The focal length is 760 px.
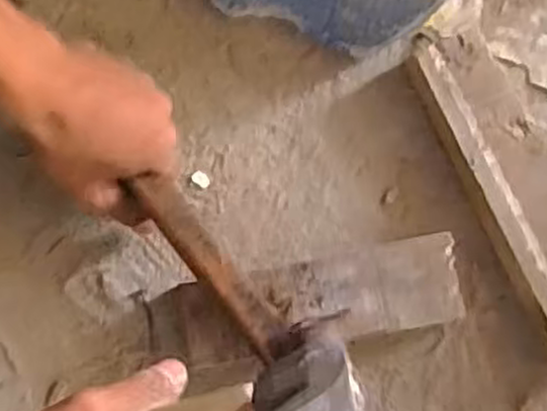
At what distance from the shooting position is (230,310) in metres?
0.451

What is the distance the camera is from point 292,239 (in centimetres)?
51.5

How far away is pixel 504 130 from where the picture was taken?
506 millimetres

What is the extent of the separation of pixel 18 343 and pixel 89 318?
47 millimetres

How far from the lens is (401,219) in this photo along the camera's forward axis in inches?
20.61

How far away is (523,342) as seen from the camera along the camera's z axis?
1.688 feet

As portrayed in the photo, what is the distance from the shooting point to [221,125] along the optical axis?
519mm

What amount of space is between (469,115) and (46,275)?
296mm

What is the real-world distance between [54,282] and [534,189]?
1.035 feet

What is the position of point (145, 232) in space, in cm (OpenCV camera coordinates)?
(-8.6, 1.7, 50.4)

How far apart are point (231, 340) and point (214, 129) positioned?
0.463 ft

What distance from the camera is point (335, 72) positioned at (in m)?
0.528

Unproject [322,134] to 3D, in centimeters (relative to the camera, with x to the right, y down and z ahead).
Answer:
(3.2, -5.0, 52.6)

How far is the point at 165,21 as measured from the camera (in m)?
0.523

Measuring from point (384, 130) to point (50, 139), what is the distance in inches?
9.16

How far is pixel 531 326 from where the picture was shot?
0.513 metres

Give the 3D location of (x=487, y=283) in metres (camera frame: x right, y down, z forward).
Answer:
(0.136, 0.048, 0.521)

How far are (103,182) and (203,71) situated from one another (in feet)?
0.416
